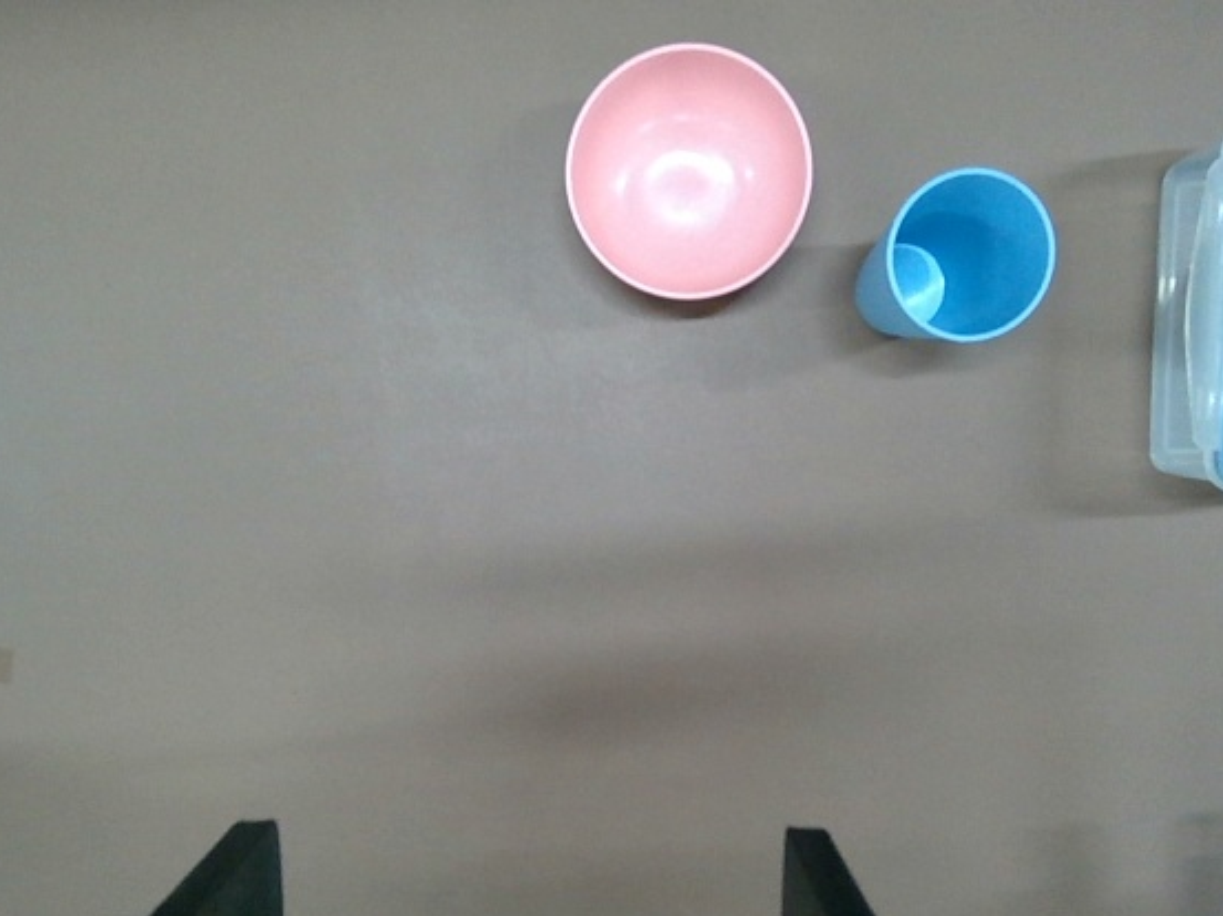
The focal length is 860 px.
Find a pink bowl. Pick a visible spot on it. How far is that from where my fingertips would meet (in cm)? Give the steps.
Where the fingertips would meet: at (539, 846), depth ≈ 16.4 cm
Pink bowl: at (691, 149), depth ≈ 50.2 cm
Forward = object depth - fingertip depth = 50.2 - 16.4 = 33.8 cm
Right of the fingertips ≈ 6.7 cm
Down from the fingertips ≈ -28.7 cm
Distance = √(forward² + right² + down²) = √(33.8² + 6.7² + (-28.7)²) = 44.8 cm
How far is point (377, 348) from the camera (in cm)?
53.5
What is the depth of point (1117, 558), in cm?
54.3
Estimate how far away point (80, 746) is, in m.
0.57
